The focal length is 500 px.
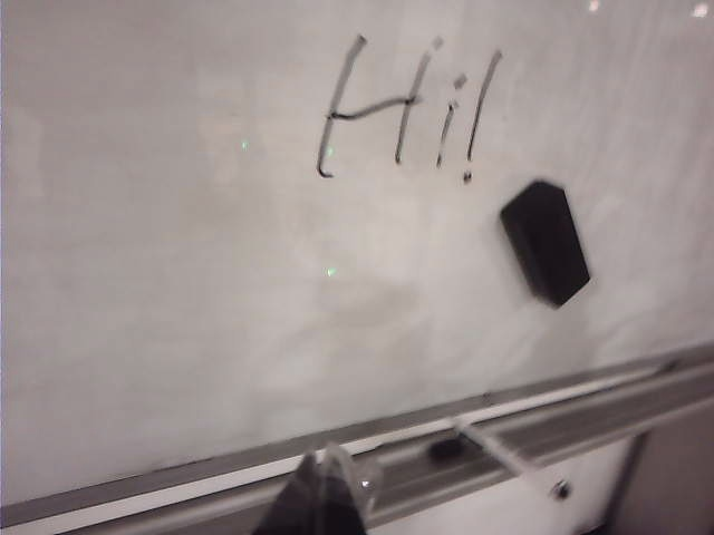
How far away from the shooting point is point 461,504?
3.817 feet

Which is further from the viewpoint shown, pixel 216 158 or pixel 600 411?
pixel 600 411

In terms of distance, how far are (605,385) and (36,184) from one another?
1.994 feet

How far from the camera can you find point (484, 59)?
363mm

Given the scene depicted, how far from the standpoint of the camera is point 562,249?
0.459 metres

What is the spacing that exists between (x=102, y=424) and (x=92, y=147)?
18.7 centimetres

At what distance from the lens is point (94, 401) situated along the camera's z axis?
337 mm

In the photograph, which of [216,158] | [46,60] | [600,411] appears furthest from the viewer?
[600,411]

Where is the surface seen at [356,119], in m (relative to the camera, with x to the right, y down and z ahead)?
(-0.007, -0.100, 0.339)

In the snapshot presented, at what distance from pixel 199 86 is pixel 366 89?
0.106 meters

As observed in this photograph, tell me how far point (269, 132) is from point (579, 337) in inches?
16.56

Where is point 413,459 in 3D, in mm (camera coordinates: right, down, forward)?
(44, 181, 481)

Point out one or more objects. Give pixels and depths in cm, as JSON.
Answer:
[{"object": "black cap", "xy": [447, 449], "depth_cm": 49.4}, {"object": "silver ledge", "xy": [524, 430], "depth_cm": 52.6}, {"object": "black magnetic whiteboard eraser", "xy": [546, 242], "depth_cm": 44.4}, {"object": "glossy whiteboard", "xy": [167, 256], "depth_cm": 32.0}]

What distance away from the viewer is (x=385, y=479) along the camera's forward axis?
1.498 ft

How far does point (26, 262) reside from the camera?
11.20 inches

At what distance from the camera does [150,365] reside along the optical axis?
1.130ft

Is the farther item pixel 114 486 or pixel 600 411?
pixel 600 411

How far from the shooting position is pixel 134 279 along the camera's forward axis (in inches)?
12.46
